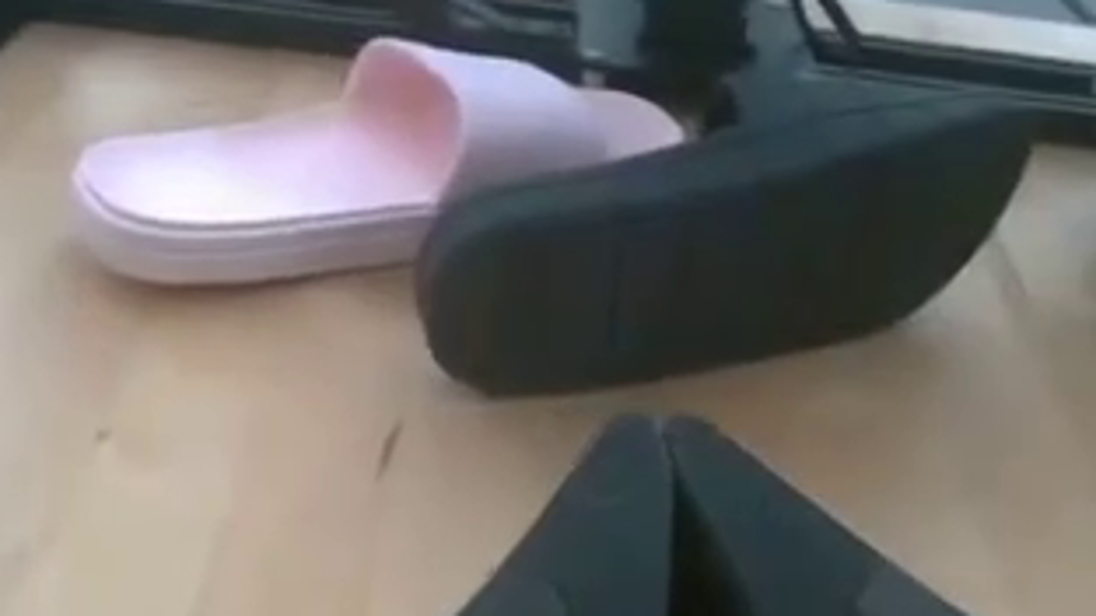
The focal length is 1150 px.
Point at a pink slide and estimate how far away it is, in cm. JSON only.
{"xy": [288, 194], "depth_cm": 41.9}
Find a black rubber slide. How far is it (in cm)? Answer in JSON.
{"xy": [740, 246], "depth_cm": 37.1}
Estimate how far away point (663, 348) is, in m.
0.39
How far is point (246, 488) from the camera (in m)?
0.34
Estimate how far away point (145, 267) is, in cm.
39.7
